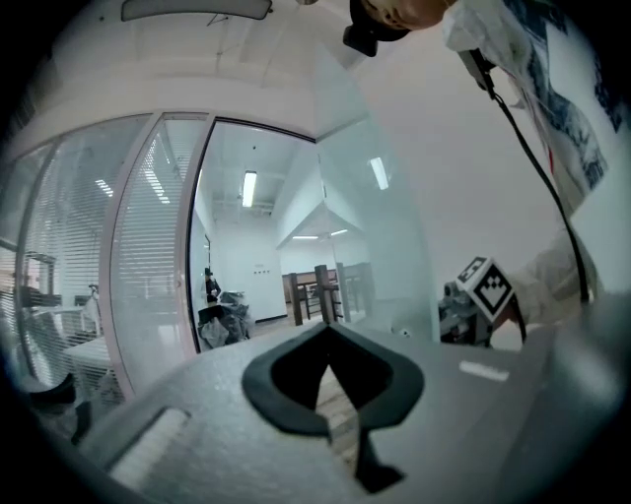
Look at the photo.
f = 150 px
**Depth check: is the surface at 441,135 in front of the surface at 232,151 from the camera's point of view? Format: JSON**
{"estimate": true}

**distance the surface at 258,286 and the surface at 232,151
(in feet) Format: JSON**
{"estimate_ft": 10.8}

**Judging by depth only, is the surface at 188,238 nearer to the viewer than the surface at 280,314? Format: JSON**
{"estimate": true}

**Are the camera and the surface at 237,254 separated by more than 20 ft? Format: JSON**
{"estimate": false}

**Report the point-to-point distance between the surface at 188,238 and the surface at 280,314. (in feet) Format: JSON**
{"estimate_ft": 12.9}

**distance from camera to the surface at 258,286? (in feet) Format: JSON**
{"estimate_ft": 12.6}

